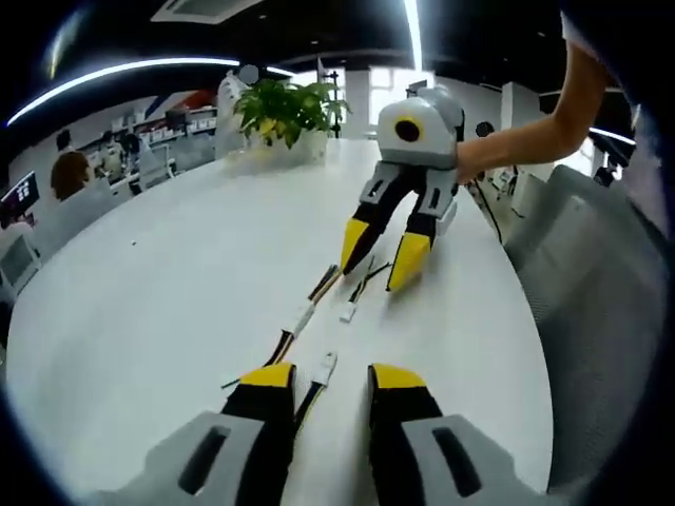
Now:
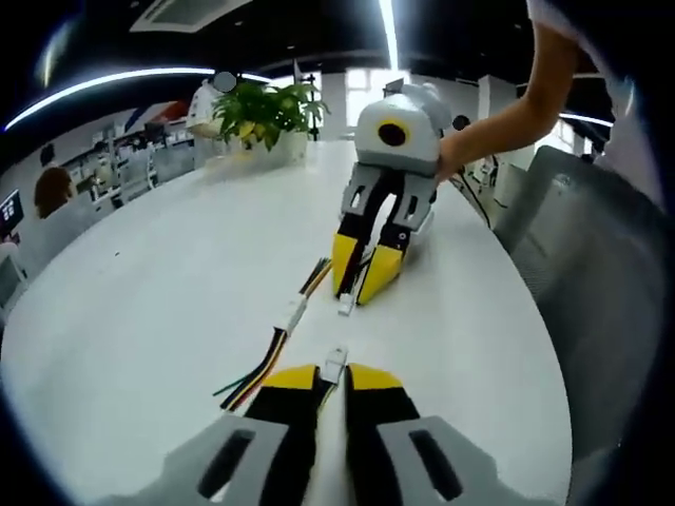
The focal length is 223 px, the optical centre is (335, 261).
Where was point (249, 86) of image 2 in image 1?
[271, 83]
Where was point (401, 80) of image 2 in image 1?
[424, 82]
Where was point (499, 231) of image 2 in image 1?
[510, 246]
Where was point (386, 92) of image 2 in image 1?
[409, 92]
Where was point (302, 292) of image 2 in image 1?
[310, 298]
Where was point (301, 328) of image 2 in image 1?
[307, 332]
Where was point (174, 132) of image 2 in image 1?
[195, 120]
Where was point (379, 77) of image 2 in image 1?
[402, 77]
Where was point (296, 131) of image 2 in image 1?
[317, 130]
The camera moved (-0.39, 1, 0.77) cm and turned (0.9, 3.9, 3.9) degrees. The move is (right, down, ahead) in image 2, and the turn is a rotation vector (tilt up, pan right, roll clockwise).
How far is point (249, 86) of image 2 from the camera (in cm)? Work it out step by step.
Same point in image 1: (271, 83)
Lens distortion: too large to triangulate
Depth ≈ 52.7 cm
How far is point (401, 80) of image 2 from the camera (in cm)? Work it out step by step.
Same point in image 1: (424, 82)
Lens distortion: too large to triangulate
Depth ≈ 206.0 cm
